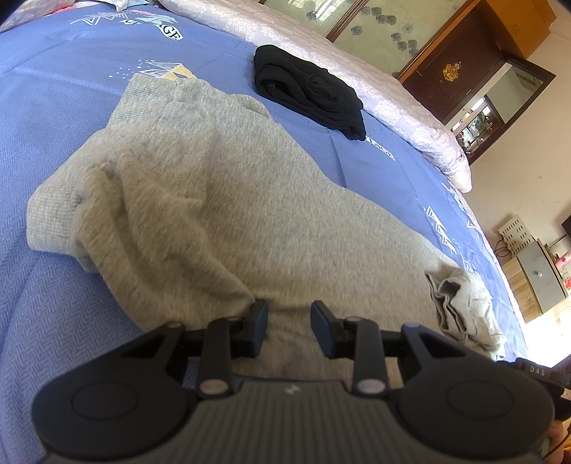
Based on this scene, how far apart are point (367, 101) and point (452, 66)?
2.131 metres

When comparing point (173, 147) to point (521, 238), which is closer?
point (173, 147)

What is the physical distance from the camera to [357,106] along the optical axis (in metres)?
0.494

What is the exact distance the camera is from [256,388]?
0.193ft

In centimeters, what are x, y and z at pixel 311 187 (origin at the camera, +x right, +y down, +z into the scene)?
(1.8, -5.4, 23.2)

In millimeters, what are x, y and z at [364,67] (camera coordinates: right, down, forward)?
(373, -924, 1102)

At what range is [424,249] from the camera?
1.098 feet

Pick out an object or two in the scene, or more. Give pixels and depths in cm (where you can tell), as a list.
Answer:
- pale lilac quilt (392, 104): 79.8 cm
- plain black garment (306, 91): 42.4 cm
- blue bedspread (53, 89)
- pants (228, 199): 17.0 cm

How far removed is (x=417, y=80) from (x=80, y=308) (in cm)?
282.7

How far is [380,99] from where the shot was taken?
77.8 cm

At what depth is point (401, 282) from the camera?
25.2cm

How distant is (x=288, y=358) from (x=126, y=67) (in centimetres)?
37.2

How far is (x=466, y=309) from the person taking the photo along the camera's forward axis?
0.858 ft

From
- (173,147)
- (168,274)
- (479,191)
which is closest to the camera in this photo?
(168,274)

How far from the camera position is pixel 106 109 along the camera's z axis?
0.593 feet

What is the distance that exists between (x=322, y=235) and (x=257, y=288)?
83mm

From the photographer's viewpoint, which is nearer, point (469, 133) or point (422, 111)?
point (422, 111)

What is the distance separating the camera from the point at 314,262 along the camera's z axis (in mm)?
194
